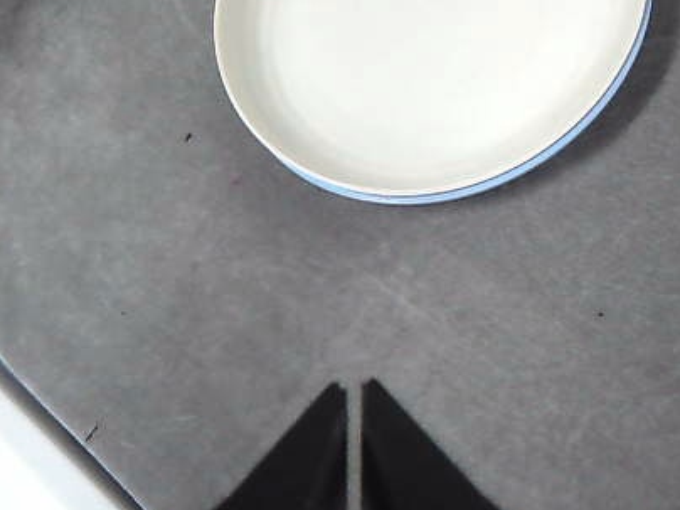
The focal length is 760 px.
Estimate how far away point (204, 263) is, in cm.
38.0
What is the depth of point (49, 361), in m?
0.390
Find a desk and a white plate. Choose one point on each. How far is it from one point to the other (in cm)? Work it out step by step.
Desk: pixel (640, 377), depth ≈ 29.8 cm
White plate: pixel (433, 2), depth ≈ 37.8 cm
Gap across the image ≈ 18.6 cm
Depth gap = 37.8 - 29.8 = 8.0 cm
Total distance = sqrt(gap across the image^2 + depth gap^2) = sqrt(18.6^2 + 8.0^2) = 20.2 cm
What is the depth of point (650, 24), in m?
0.346
